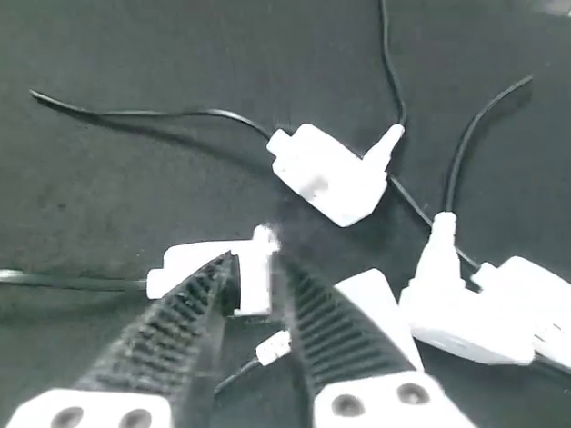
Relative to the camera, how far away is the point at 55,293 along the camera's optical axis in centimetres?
17.9

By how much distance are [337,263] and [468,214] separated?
7.5 centimetres

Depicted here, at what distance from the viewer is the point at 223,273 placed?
0.12m

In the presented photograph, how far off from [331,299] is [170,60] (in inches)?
7.13

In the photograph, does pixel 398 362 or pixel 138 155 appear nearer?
pixel 398 362

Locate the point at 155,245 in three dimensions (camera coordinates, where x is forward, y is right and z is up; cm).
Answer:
(19.1, -6.0, -1.5)

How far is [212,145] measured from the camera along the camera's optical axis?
21.3 centimetres

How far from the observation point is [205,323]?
0.322ft

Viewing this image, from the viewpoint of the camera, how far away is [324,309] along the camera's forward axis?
102 millimetres

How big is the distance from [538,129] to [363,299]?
15.7cm

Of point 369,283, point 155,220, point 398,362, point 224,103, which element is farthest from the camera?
point 224,103

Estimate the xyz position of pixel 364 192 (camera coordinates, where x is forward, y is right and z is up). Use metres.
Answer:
(0.184, 0.035, 0.010)

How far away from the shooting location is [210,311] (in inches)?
4.05

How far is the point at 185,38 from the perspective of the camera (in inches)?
9.29

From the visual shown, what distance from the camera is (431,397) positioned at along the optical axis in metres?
0.08

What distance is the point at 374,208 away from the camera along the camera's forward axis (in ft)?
0.68

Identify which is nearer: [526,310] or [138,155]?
[526,310]

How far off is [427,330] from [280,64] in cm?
16.0

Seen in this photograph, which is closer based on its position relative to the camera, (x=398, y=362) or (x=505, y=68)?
(x=398, y=362)

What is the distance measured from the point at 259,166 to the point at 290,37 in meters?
0.09

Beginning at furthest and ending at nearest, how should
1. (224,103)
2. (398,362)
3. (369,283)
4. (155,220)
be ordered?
(224,103)
(155,220)
(369,283)
(398,362)

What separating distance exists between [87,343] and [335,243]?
0.12 m

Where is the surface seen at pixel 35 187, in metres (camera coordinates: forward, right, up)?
(0.195, -0.119, 0.013)
